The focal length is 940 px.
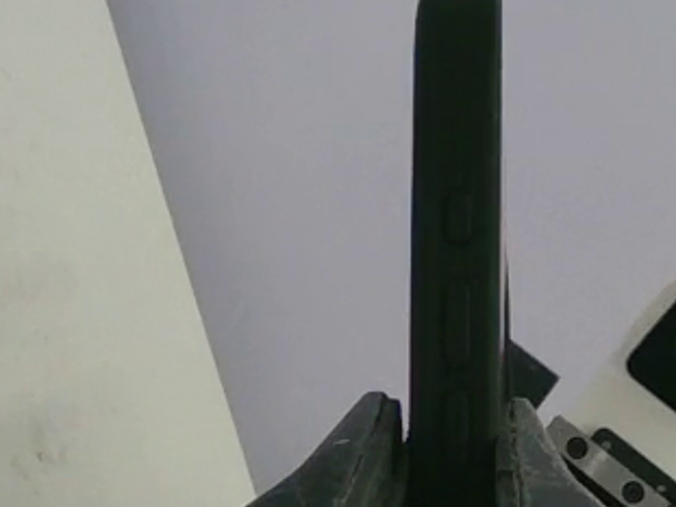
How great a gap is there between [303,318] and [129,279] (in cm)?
17.5

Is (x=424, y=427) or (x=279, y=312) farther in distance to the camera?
(x=279, y=312)

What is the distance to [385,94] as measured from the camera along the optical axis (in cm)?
81.9

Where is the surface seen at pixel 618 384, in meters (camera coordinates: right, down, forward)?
(0.084, 0.039, 0.271)

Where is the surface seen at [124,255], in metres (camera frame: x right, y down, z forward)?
(-0.151, 0.003, 0.715)

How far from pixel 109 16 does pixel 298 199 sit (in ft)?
0.694

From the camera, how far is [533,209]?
78.8cm

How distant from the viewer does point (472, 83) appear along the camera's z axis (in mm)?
126

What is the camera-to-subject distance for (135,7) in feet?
2.872

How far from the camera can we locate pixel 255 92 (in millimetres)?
847

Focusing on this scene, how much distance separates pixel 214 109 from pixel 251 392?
24.9cm

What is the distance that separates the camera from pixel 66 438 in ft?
1.892

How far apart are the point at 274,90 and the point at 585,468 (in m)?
0.632

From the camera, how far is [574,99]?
783 millimetres

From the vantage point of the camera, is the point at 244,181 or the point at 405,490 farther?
the point at 244,181

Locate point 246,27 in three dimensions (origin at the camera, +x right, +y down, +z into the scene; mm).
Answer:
(-75, -195, 851)

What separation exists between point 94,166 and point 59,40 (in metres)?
0.095

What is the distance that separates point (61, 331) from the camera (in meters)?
0.610

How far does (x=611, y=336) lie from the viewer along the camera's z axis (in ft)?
2.528

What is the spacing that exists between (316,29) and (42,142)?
0.904 ft
